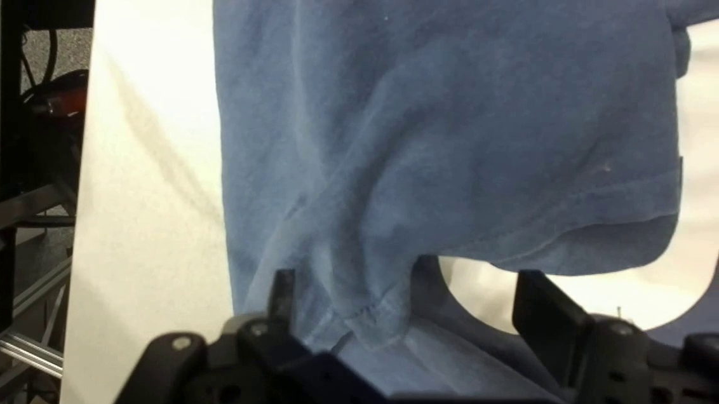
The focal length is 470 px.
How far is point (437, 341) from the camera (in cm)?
21.3
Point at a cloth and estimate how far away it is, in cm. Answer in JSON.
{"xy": [449, 127], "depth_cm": 16.6}
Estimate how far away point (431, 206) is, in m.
0.173
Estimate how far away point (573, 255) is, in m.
0.182
